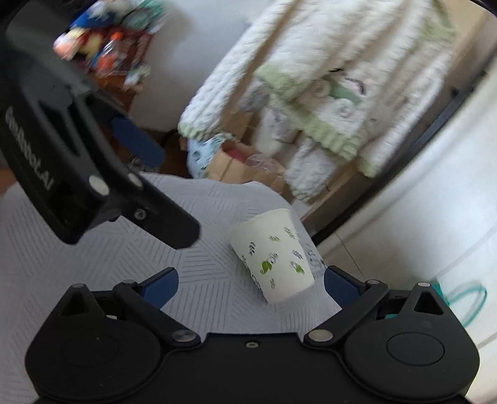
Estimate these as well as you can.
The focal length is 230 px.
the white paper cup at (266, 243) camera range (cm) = 20.7
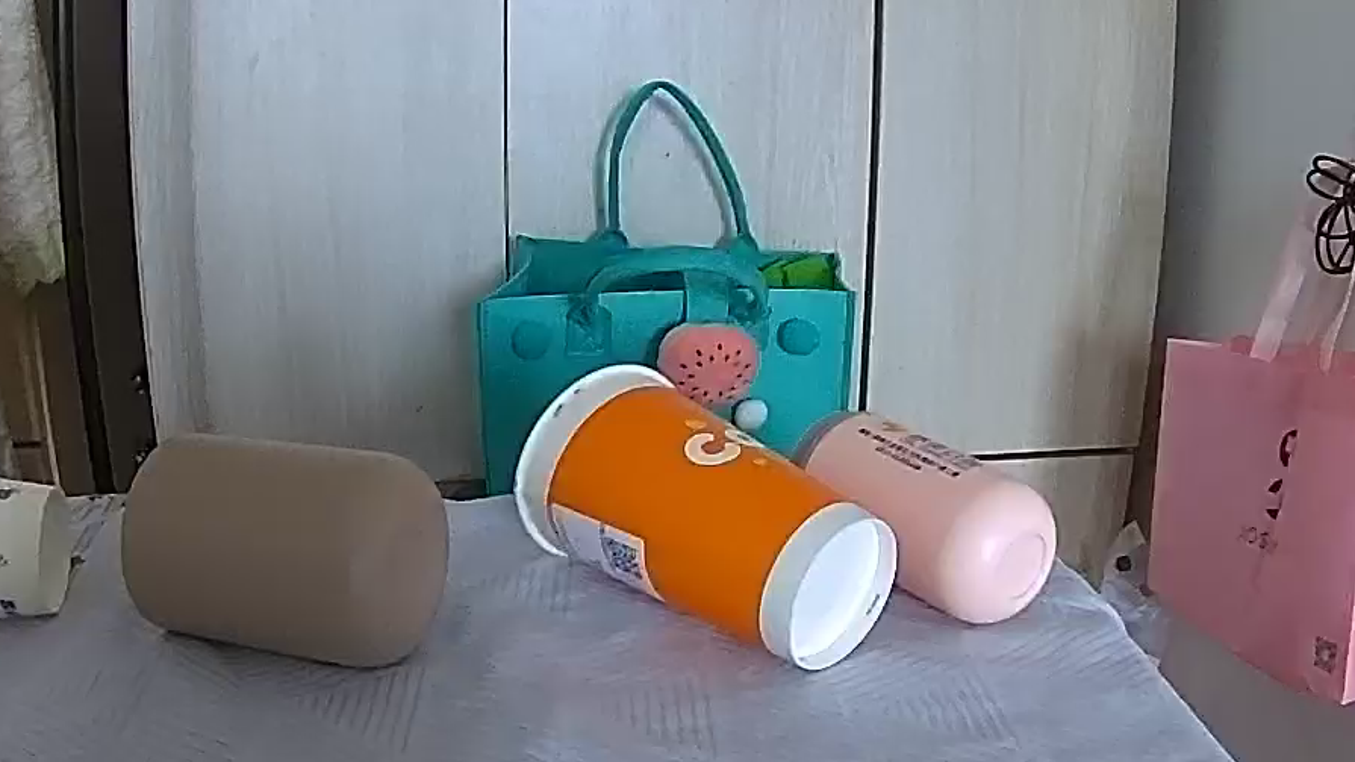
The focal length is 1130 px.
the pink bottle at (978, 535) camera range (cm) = 40.7
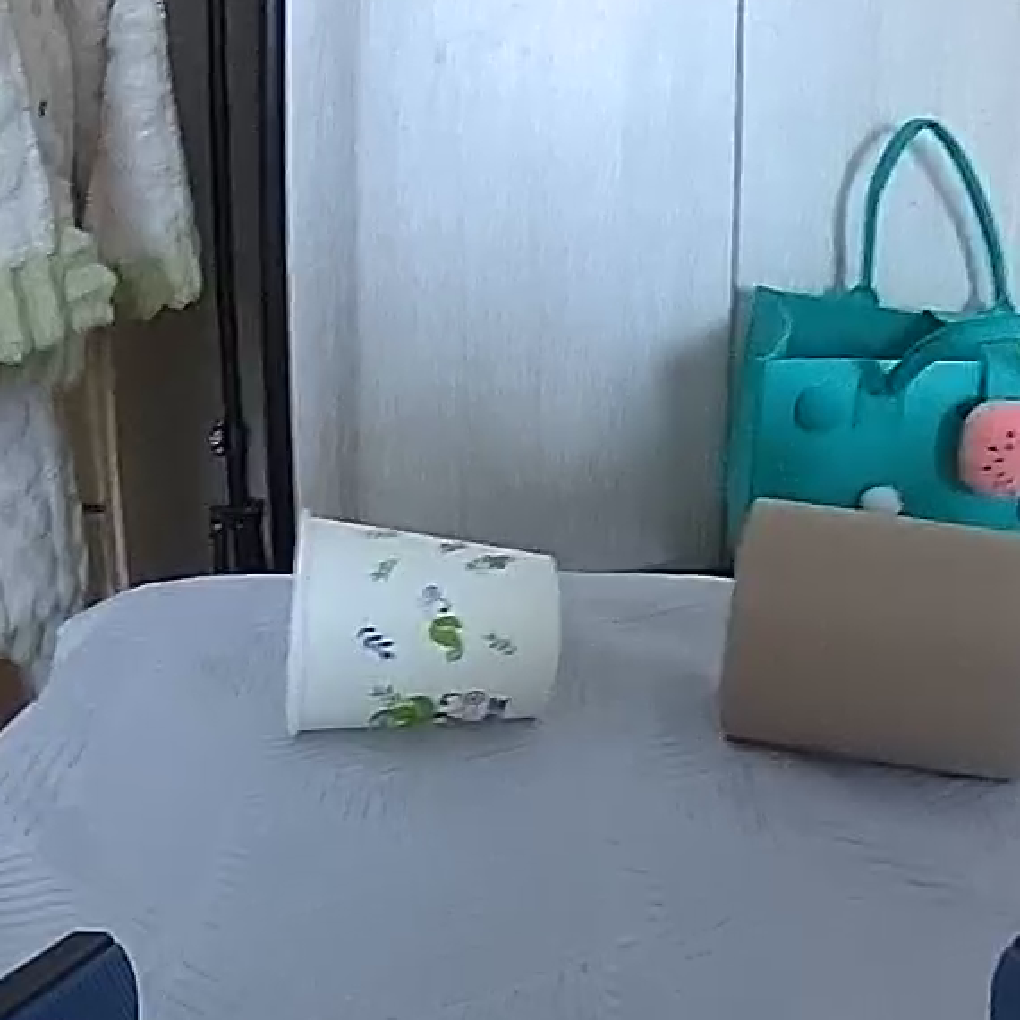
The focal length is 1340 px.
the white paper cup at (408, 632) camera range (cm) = 38.4
